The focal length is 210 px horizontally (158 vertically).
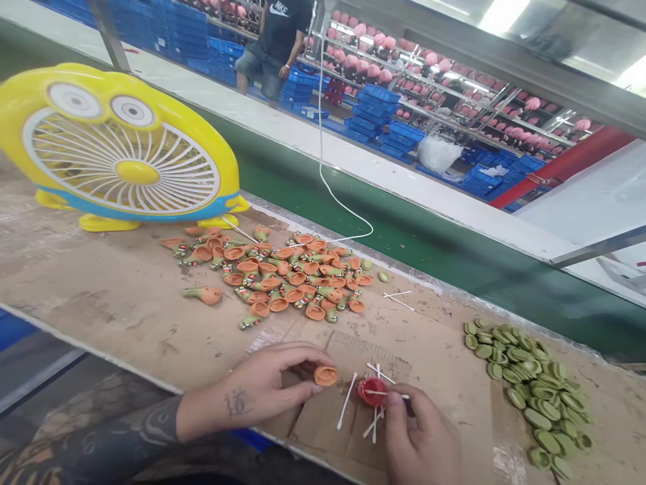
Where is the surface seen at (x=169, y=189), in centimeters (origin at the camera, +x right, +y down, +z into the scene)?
(-23.3, -10.6, 34.3)

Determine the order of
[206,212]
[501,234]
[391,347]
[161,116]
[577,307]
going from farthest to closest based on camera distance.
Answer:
[501,234] → [577,307] → [206,212] → [391,347] → [161,116]

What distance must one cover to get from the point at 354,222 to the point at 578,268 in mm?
1037

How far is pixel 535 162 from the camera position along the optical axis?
267.9cm

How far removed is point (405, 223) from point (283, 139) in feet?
2.197

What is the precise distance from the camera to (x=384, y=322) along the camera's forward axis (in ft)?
1.272

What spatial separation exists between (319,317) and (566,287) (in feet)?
3.023

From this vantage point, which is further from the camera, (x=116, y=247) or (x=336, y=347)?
(x=116, y=247)

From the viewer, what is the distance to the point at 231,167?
0.351m

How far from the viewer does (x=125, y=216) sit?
379 millimetres

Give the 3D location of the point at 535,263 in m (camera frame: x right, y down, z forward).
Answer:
(0.809, 0.105, 0.733)

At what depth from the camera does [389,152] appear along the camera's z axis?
3.125 m

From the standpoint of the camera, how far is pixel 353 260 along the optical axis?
455mm

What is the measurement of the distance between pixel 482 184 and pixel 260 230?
3.939 metres

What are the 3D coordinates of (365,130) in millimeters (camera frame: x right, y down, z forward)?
(634, -2140, 3040)

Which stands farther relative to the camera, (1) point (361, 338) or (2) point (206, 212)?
(2) point (206, 212)

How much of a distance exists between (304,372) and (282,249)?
252 millimetres

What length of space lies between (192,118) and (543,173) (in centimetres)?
210.4

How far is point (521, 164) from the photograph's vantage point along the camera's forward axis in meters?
2.927

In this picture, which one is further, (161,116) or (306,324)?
(306,324)

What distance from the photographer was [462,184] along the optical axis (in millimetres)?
3255

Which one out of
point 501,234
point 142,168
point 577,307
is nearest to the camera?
point 142,168

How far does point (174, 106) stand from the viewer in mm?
278
